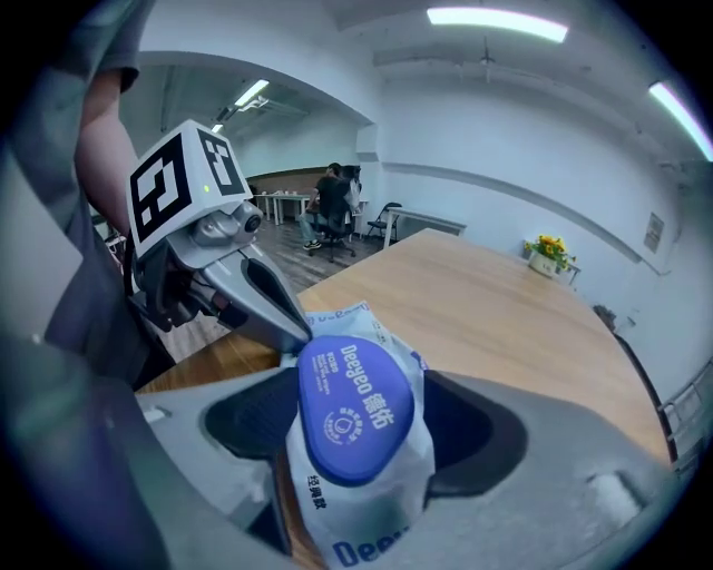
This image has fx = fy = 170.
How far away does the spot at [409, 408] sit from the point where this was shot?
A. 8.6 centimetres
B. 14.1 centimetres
A.
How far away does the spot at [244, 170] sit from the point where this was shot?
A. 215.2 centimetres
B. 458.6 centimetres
B.
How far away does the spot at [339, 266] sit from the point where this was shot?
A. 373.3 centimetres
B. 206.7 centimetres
B.
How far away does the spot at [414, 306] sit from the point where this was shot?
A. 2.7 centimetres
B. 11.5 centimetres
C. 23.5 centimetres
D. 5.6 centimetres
C.
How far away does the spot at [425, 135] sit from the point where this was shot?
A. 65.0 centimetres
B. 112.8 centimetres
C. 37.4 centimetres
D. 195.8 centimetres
D.
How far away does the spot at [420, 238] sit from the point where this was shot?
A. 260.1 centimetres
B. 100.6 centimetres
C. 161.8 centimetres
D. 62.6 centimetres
D.
